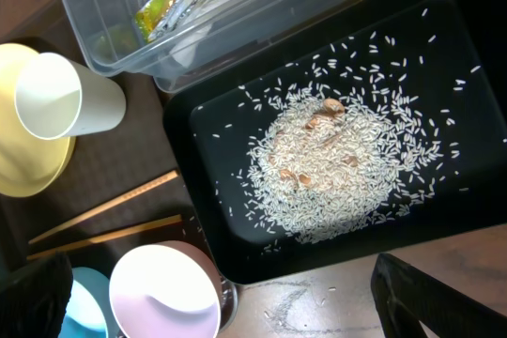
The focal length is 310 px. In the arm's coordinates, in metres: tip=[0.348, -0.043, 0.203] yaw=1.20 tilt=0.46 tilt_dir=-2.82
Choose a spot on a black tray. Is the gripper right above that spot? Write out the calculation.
Black tray: at (484, 106)
Spot straight below the gripper: (284, 187)
Gap right in the picture: about 0.156 m
Gap up in the picture: about 0.071 m
Picture right, in the arm's axes = (cos(yaw), sin(yaw)) = (cos(1.20), sin(1.20)) = (0.362, 0.932)
Picture up, in the arm's axes = (-sin(yaw), cos(yaw)) = (-0.932, 0.362)
Move = gap right * picture right + gap up * picture up = 0.156 * (0.362, 0.932) + 0.071 * (-0.932, 0.362) = (-0.010, 0.171) m
Target = tip + move = (0.348, -0.043) + (-0.010, 0.171) = (0.338, 0.128) m
Length of the move = sqrt((-0.010)^2 + 0.171^2) = 0.171 m
Lined up (within 0.02 m)? 0.171 >= 0.02, so no
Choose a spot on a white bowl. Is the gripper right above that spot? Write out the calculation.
White bowl: at (165, 280)
Spot straight below the gripper: (284, 187)
Gap right in the picture: about -0.128 m
Gap up in the picture: about -0.111 m
Picture right, in the arm's axes = (cos(yaw), sin(yaw)) = (cos(1.20), sin(1.20)) = (0.362, 0.932)
Picture up, in the arm's axes = (-sin(yaw), cos(yaw)) = (-0.932, 0.362)
Move = gap right * picture right + gap up * picture up = -0.128 * (0.362, 0.932) + (-0.111) * (-0.932, 0.362) = (0.057, -0.159) m
Target = tip + move = (0.348, -0.043) + (0.057, -0.159) = (0.405, -0.202) m
Length of the move = sqrt(0.057^2 + (-0.159)^2) = 0.169 m
Lined up (within 0.02 m)? 0.169 >= 0.02, so no
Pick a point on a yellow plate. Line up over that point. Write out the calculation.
Yellow plate: at (19, 162)
Spot straight below the gripper: (284, 187)
Gap right in the picture: about -0.336 m
Gap up in the picture: about 0.016 m
Picture right, in the arm's axes = (cos(yaw), sin(yaw)) = (cos(1.20), sin(1.20)) = (0.362, 0.932)
Picture up, in the arm's axes = (-sin(yaw), cos(yaw)) = (-0.932, 0.362)
Move = gap right * picture right + gap up * picture up = -0.336 * (0.362, 0.932) + 0.016 * (-0.932, 0.362) = (-0.137, -0.307) m
Target = tip + move = (0.348, -0.043) + (-0.137, -0.307) = (0.211, -0.350) m
Length of the move = sqrt((-0.137)^2 + (-0.307)^2) = 0.336 m
Lined up to begin with (within 0.02 m)? 0.336 >= 0.02, so no
